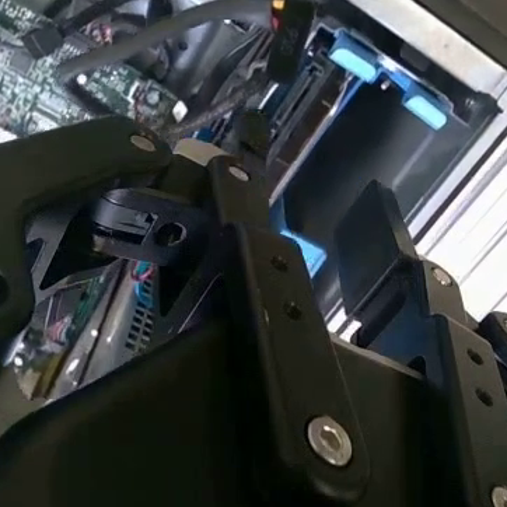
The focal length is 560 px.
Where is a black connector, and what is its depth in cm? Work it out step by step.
Pixel: (44, 41)
Endpoints: (27, 49), (60, 32)
Apparent size = √((60 − 27)² + (49 − 32)²) = 37 px
Actual size ≈ 1.9 cm
Depth = focal length × actual size ÷ apparent size = 560 × 1.9 ÷ 37 = 28.8 cm
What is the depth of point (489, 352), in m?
0.098
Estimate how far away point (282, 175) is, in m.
0.213
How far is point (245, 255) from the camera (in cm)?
8.7
